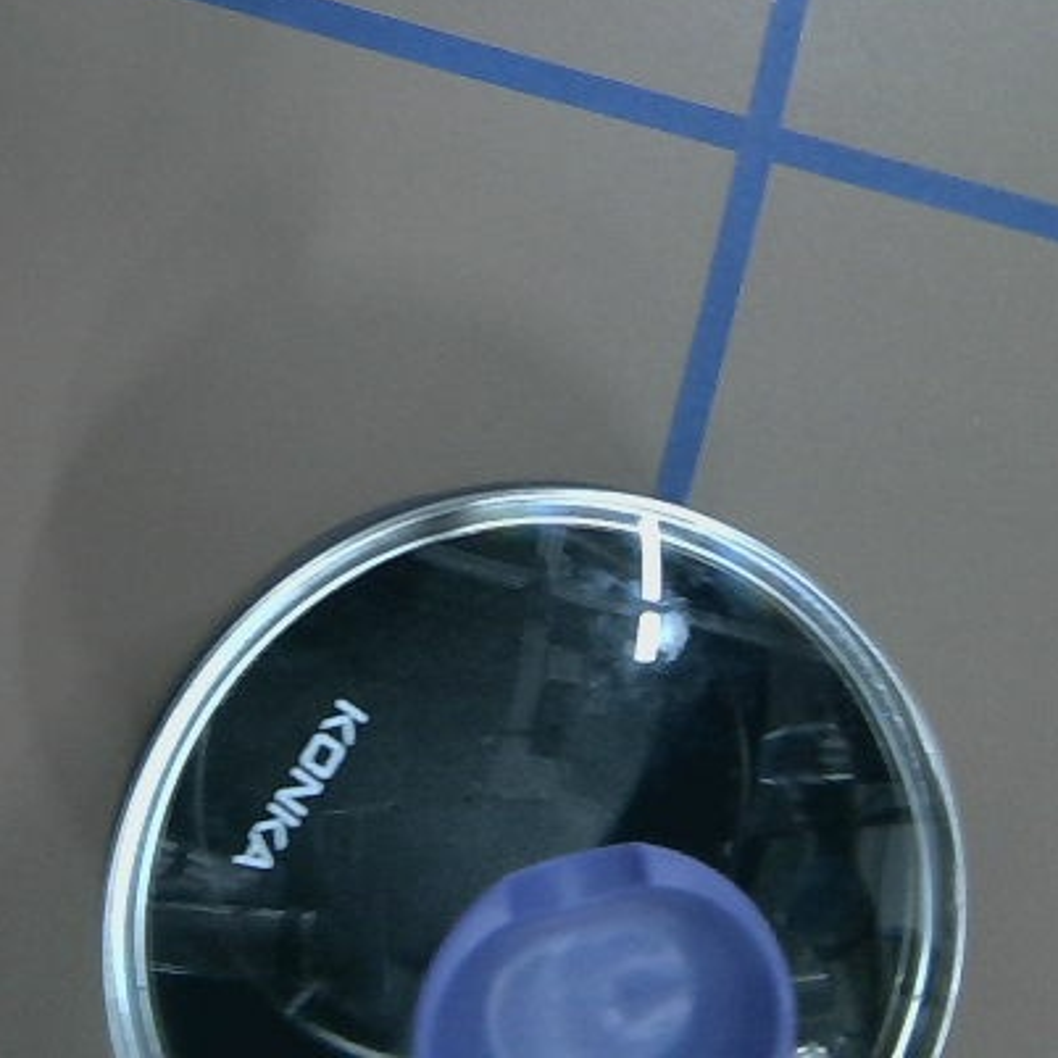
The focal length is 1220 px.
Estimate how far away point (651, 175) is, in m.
0.339
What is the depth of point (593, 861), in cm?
20.0
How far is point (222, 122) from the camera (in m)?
0.327
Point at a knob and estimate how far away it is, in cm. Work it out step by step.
Position in the image: (609, 964)
Endpoints: (440, 950), (782, 950)
Span in pixels = 782 - 440 = 342 px
Real span ~ 5.7 cm
Depth = focal length * real span / span in pixels = 1220 * 5.7 / 342 = 20.3 cm
